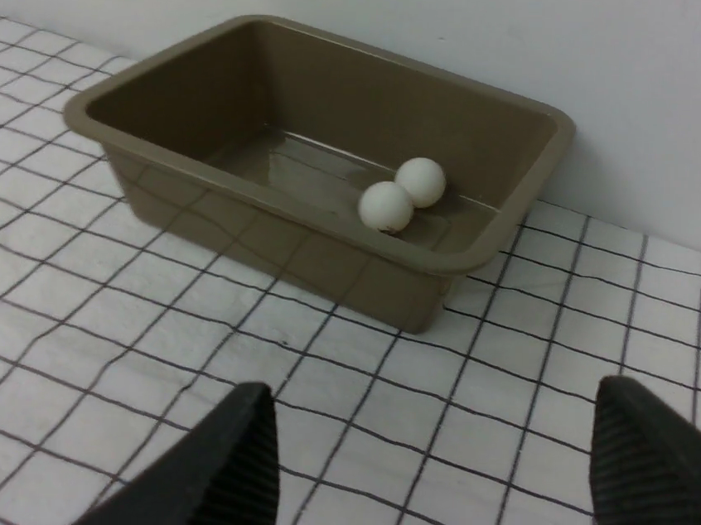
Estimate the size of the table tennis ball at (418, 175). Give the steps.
Physical size: about 3.9 cm
Endpoints: (407, 161), (438, 200)
Apparent size = sqrt((438 - 407)^2 + (200 - 161)^2) = 50 px
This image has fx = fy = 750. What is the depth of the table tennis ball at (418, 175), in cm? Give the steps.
Distance from the camera = focal length * physical size / apparent size = 750 * 3.9 / 50 = 58.5 cm
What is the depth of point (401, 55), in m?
0.624
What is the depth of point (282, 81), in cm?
65.1
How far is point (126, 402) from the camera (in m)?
0.426
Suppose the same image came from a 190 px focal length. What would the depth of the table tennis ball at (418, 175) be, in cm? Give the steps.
Distance from the camera = focal length * physical size / apparent size = 190 * 3.9 / 50 = 14.8 cm
